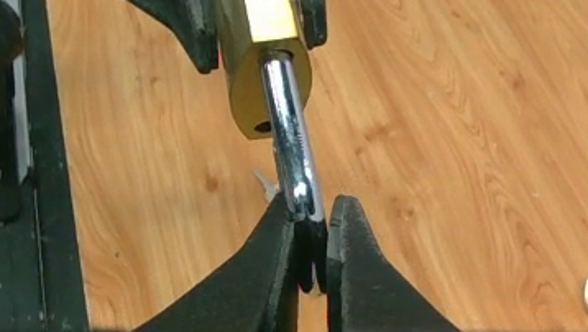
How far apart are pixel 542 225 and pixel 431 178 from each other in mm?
111

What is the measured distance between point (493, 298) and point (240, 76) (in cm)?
49.7

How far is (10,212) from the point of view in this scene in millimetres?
580

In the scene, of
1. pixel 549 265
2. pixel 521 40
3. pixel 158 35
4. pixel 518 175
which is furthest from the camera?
pixel 521 40

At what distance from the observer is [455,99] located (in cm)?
71.6

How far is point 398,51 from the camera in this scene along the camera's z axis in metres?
0.75

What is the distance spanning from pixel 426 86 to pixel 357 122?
0.09 m

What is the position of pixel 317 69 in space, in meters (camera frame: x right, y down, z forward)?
(0.026, -0.099, 0.718)

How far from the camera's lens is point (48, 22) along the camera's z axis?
0.71m

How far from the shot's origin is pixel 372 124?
68.6 cm

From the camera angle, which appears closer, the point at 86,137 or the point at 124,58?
the point at 86,137

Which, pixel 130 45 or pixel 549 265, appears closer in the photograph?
pixel 549 265

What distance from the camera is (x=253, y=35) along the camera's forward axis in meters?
0.14

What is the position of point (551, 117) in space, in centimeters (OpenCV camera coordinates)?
(26.9, -5.1, 71.8)

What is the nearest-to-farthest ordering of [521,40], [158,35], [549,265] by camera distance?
1. [549,265]
2. [158,35]
3. [521,40]

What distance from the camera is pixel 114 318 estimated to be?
548 millimetres

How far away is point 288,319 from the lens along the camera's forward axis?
8.9 cm

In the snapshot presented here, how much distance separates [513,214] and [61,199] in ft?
1.30

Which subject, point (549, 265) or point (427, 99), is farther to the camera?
point (427, 99)

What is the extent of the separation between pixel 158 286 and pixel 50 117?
19.5 cm

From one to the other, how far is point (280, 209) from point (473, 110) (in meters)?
0.61

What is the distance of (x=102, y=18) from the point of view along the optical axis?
72.2 centimetres

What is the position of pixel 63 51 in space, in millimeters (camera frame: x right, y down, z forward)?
(-220, -111, 692)
